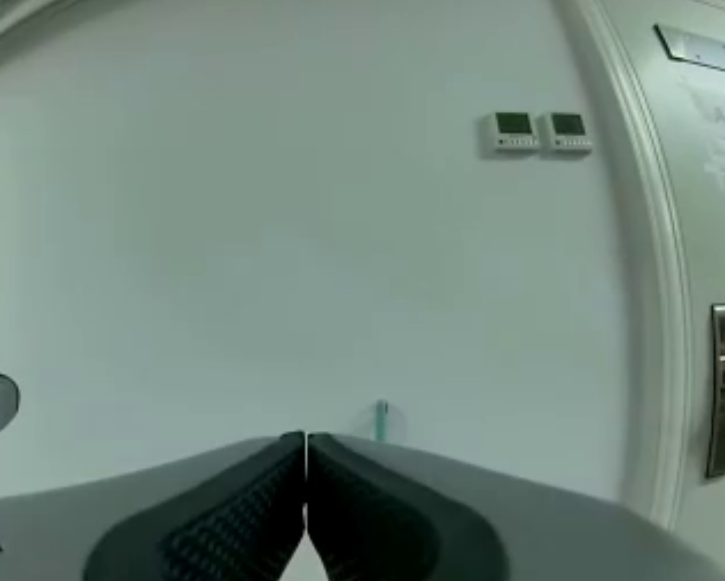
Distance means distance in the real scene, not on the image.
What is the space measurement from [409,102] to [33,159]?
3.642 feet

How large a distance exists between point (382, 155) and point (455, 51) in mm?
313

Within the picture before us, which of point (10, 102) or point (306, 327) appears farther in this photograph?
point (10, 102)

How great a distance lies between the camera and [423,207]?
623 millimetres

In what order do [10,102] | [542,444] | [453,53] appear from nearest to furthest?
[542,444] → [453,53] → [10,102]

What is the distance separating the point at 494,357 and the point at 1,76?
6.658ft

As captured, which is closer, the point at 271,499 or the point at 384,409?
the point at 271,499

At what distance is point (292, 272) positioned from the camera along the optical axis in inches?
24.62

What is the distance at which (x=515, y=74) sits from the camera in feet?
2.12

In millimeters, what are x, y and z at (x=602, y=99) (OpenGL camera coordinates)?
(531, 388, -623)

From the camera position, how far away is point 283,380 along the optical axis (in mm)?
602

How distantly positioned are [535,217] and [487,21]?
48.8cm

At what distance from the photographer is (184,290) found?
25.04 inches

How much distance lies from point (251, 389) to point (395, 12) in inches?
35.32

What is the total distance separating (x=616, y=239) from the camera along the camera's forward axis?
59.1 cm

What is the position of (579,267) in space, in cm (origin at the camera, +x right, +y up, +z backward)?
(39.2, 3.4, -59.1)

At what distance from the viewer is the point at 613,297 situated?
580 millimetres

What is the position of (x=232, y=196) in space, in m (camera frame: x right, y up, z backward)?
(-0.262, 0.191, -0.654)

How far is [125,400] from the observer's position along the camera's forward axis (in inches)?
24.28

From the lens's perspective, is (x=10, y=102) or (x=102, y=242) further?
(x=10, y=102)

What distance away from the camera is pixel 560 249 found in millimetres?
597

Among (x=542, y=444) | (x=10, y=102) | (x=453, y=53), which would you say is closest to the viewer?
(x=542, y=444)

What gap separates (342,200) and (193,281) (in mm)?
337
